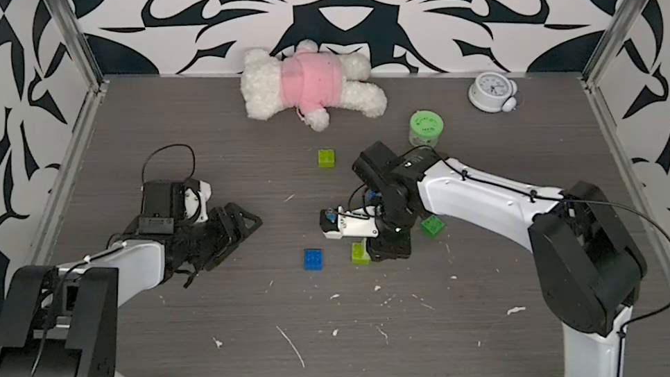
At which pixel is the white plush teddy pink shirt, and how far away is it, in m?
(312, 82), 1.096 m
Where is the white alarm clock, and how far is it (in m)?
(489, 91), 1.159 m
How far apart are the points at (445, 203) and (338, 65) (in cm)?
53.5
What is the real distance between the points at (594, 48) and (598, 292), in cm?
87.0
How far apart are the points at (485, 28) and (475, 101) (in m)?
0.17
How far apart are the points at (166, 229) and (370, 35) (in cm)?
66.0
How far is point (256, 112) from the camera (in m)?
1.11
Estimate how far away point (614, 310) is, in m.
0.52
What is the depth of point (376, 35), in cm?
119.5
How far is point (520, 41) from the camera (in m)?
1.21
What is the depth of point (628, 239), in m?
0.54
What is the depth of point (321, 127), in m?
1.12
